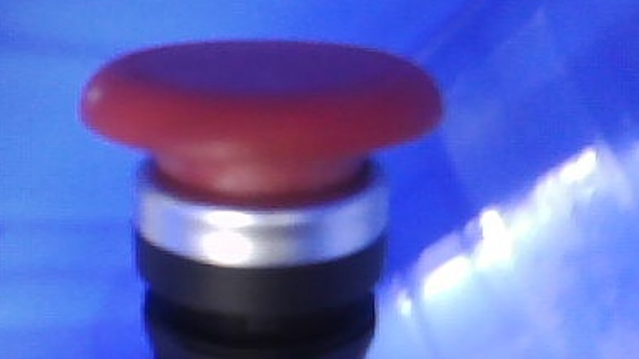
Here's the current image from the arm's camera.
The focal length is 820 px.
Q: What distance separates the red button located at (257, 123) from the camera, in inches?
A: 3 in
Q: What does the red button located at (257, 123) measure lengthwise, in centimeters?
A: 4 cm
